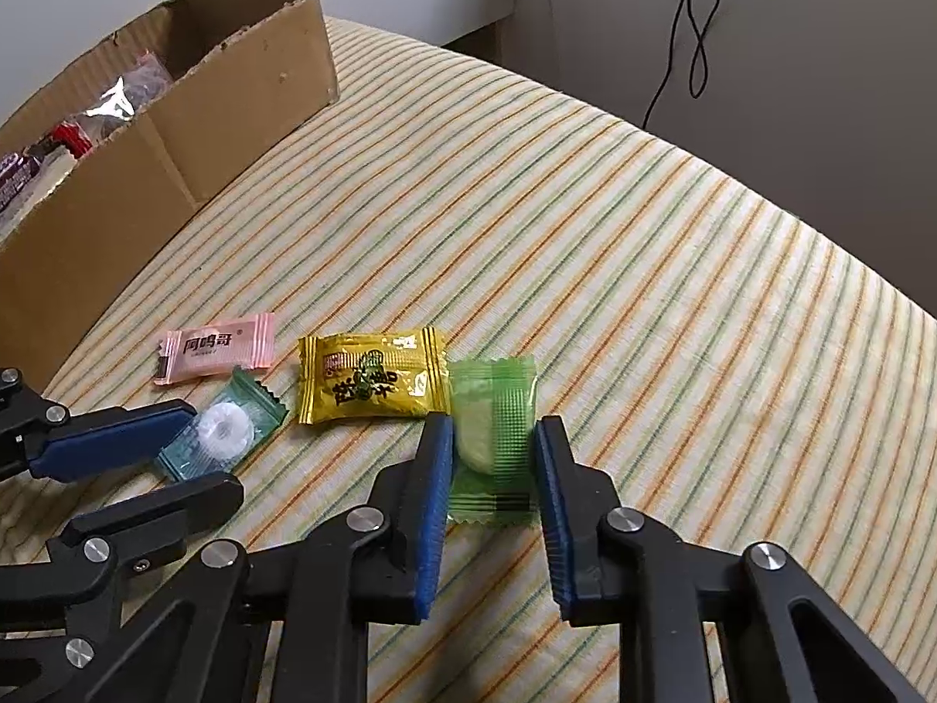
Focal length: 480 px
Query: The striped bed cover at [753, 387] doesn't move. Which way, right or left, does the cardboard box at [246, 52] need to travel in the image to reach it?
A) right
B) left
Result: A
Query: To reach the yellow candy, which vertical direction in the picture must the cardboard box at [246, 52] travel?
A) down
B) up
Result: A
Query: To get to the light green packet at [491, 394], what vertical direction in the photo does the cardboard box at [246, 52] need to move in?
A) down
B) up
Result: A
